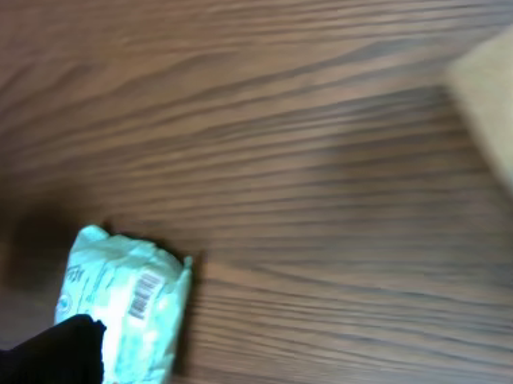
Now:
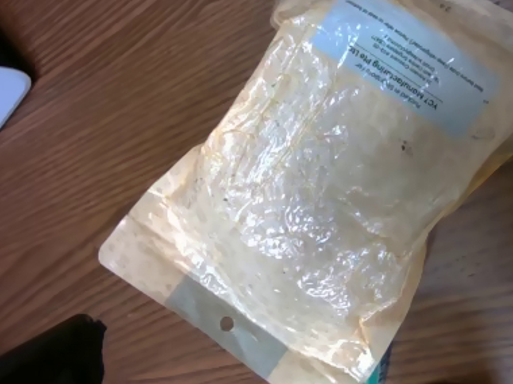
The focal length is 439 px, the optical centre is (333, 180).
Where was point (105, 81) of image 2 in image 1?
out of view
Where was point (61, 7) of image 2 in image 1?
out of view
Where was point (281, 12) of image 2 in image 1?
out of view
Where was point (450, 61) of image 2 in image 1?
out of view
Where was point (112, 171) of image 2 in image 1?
out of view
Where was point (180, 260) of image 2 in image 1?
out of view
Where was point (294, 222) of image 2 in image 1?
out of view
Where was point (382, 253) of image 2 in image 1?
out of view
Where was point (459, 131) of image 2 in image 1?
out of view
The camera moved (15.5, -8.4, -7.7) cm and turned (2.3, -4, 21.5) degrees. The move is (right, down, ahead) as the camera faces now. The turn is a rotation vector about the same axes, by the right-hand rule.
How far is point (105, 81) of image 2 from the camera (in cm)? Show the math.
In image 1: out of view, so can't triangulate
Estimated depth ~ 27.1 cm
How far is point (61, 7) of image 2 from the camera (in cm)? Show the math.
In image 1: out of view, so can't triangulate
Estimated depth ~ 26.6 cm
